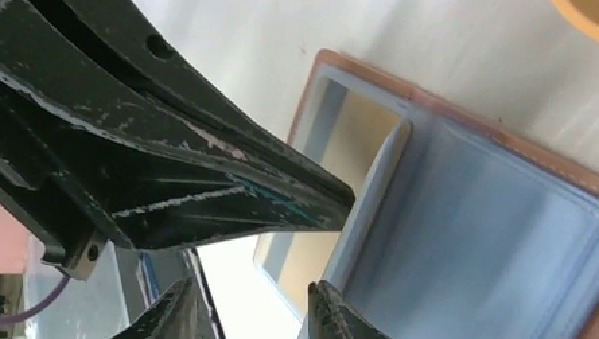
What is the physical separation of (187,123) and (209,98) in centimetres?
1.1

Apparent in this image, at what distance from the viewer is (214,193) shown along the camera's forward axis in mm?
187

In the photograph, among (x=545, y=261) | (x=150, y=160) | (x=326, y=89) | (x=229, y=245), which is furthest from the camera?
(x=229, y=245)

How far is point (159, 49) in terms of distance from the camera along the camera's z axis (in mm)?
181

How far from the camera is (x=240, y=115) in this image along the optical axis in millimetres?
182

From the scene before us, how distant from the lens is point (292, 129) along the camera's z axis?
24.8cm

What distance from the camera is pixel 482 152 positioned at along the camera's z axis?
165 mm

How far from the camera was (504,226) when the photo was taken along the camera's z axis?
155mm

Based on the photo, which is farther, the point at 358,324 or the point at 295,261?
the point at 295,261

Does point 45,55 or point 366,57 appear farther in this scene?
point 366,57

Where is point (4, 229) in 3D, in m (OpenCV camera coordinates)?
(-0.480, 0.096, 0.908)

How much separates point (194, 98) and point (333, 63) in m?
0.07

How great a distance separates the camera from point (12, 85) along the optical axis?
0.15 m

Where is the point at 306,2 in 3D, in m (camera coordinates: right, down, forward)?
(0.002, -0.075, 0.272)

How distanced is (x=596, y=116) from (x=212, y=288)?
0.741 feet

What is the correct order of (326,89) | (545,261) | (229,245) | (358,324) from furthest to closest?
1. (229,245)
2. (326,89)
3. (545,261)
4. (358,324)

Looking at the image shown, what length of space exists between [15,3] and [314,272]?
135 millimetres

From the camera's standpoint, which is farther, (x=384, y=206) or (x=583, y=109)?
(x=384, y=206)

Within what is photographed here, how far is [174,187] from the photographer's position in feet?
0.63

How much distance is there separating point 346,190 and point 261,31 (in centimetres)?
14.4

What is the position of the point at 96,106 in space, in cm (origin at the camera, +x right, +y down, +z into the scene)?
(-5.6, -1.7, 15.9)

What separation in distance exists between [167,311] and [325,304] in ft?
0.11

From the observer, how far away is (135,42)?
17.3cm
